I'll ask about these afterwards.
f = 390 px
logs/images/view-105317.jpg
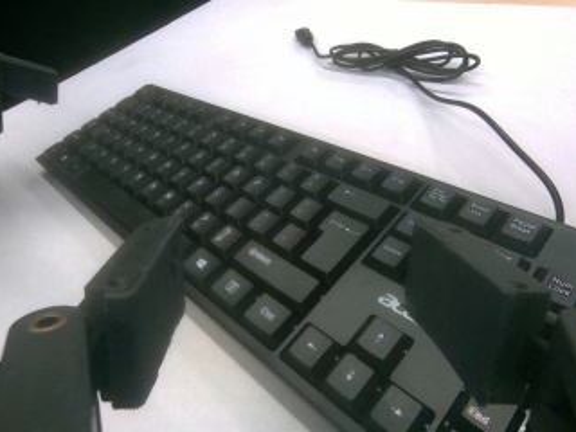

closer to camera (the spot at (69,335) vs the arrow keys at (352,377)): The spot at (69,335)
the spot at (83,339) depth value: 5.8 centimeters
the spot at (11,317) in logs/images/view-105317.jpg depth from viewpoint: 22.1 centimeters
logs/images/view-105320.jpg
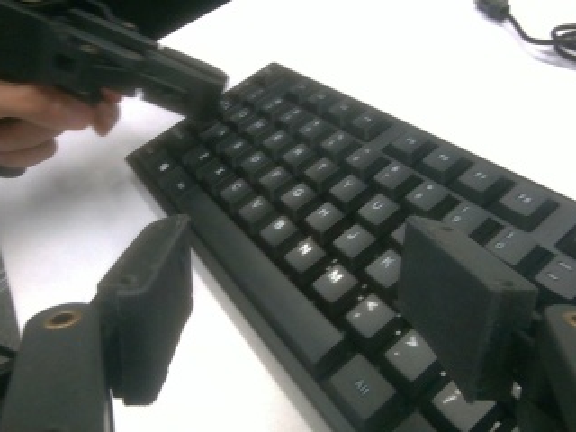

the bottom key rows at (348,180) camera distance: 18.8 centimeters
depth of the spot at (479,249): 8.2 centimeters
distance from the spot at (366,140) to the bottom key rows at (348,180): 3.4 centimeters
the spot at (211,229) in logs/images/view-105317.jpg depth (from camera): 21.3 centimeters
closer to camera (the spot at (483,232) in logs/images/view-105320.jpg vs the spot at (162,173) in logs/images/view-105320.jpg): The spot at (483,232) in logs/images/view-105320.jpg
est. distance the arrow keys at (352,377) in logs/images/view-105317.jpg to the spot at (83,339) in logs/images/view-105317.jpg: 11.2 centimeters
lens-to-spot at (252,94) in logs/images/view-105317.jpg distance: 35.8 centimeters
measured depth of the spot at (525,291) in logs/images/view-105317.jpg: 6.3 centimeters
